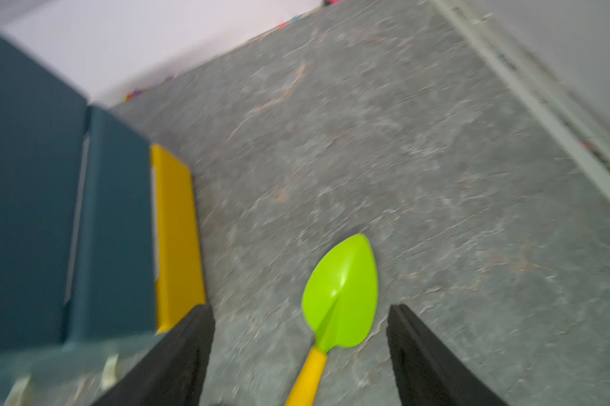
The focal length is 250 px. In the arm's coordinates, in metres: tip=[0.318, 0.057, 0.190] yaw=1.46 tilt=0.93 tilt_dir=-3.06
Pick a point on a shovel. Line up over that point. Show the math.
Shovel: at (340, 291)
Where the gripper would land: (341, 313)
Offset right in the image: about 0.001 m
Offset up in the image: about 0.019 m
Image right, in the arm's axes = (cos(yaw), sin(yaw)) = (cos(1.46), sin(1.46)) = (0.111, 0.994)
Image up, in the arm's axes = (-sin(yaw), cos(yaw)) = (-0.994, 0.111)
Move = offset right * image right + offset up * image up = 0.001 * (0.111, 0.994) + 0.019 * (-0.994, 0.111) = (-0.019, 0.003) m
Goal = tip + move = (0.318, 0.057) + (-0.019, 0.003) = (0.299, 0.060) m
Length of the move = sqrt((-0.019)^2 + 0.003^2) = 0.019 m
Lined up before moving (within 0.02 m)? 0.019 < 0.02, so yes
